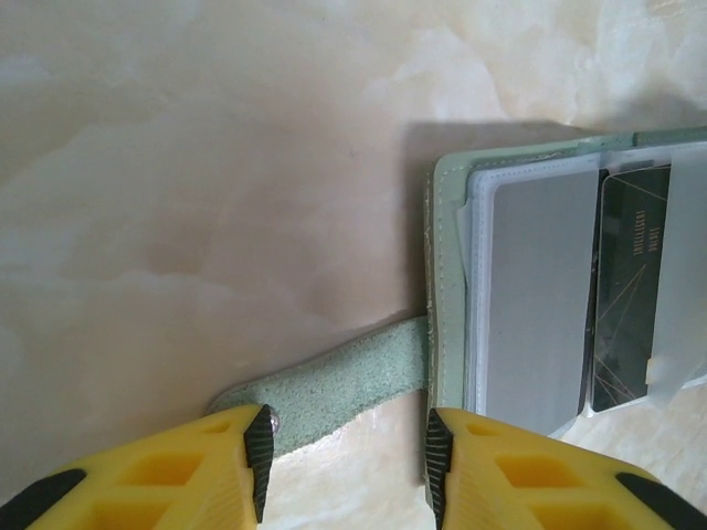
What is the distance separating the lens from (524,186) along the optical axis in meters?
0.11

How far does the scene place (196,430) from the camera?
0.08 meters

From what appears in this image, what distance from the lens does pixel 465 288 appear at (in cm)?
11.0

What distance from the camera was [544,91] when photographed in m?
0.12

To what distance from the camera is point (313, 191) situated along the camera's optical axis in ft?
0.31

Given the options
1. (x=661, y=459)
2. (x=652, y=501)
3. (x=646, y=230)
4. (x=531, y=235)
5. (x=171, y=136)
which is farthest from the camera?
(x=661, y=459)

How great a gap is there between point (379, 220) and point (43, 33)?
0.232ft

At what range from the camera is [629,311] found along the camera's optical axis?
0.471 feet

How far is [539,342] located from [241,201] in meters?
0.10

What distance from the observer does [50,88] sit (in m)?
0.07

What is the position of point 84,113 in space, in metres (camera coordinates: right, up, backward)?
(-0.042, 0.025, -0.070)

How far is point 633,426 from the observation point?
0.689ft

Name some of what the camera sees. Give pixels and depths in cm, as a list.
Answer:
- credit card (630, 293): 14.1 cm
- plain grey panel (536, 298): 12.4 cm
- pale green strap (341, 374): 10.9 cm

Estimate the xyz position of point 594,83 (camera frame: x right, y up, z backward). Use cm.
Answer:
(7.9, 5.9, -13.6)

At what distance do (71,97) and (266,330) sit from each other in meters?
0.06

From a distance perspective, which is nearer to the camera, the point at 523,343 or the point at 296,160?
the point at 296,160

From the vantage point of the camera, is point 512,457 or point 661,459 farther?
point 661,459
